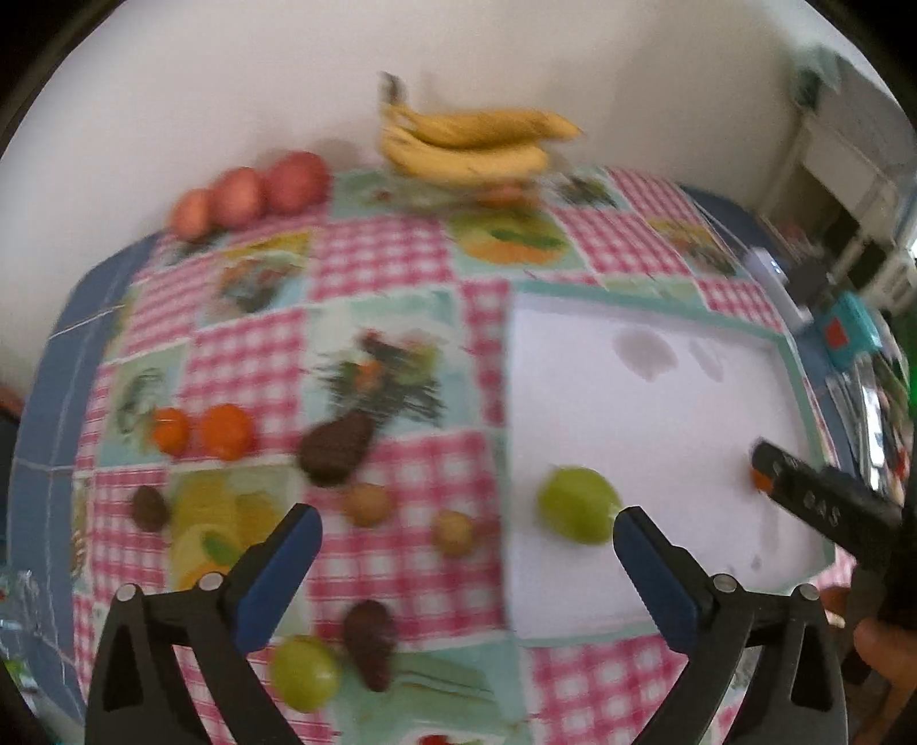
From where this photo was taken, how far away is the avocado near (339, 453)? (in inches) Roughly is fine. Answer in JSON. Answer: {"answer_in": 7}
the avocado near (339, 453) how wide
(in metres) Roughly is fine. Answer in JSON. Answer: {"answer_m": 0.03}
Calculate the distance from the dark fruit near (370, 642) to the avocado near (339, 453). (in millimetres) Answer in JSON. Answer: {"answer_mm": 104}
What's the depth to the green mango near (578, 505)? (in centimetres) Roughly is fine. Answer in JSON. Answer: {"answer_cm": 17}
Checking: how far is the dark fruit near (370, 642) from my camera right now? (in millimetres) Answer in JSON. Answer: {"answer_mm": 141}
